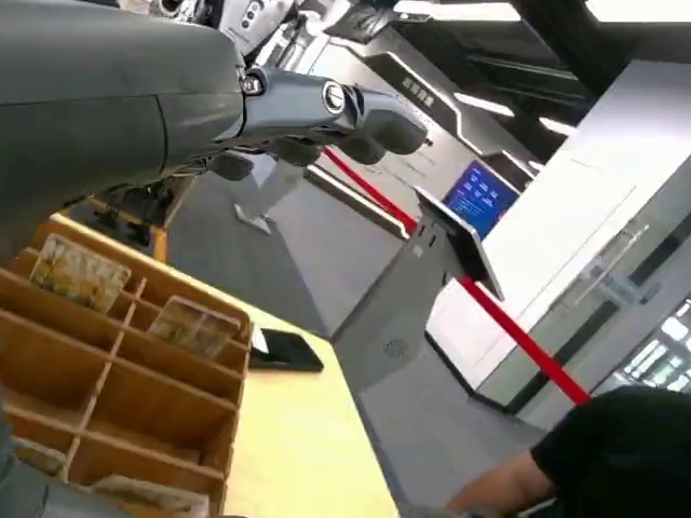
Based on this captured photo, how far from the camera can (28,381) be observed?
0.261 m

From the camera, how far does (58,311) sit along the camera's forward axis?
0.874ft

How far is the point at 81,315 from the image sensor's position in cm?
27.2

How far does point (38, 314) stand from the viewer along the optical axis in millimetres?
262

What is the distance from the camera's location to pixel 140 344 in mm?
291

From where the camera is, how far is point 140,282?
0.314 meters

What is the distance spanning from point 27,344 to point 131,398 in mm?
70

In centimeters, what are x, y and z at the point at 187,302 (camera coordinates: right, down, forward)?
(-10.0, 2.8, 28.5)

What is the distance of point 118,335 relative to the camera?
0.928 feet

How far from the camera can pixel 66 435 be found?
235 mm

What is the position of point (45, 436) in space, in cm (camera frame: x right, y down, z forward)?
(-15.8, 9.4, 23.0)

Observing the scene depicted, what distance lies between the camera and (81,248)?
0.255 metres

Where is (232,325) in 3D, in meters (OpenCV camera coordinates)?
(-0.075, 0.044, 0.300)
